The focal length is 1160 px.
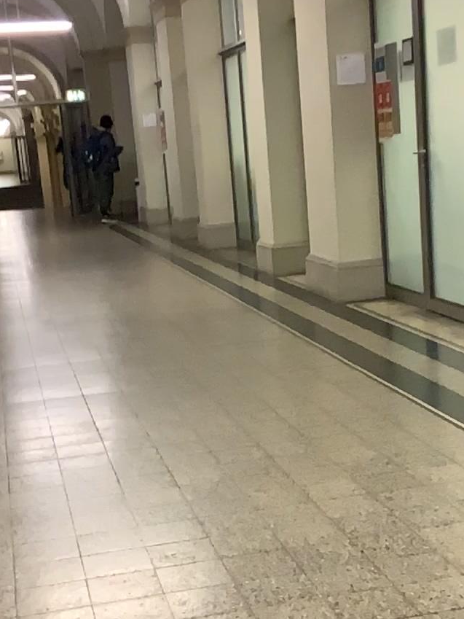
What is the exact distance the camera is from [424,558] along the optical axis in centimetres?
330

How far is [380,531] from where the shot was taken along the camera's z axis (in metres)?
3.56

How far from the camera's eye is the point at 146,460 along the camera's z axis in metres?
4.47

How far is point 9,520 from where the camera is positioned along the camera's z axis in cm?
385
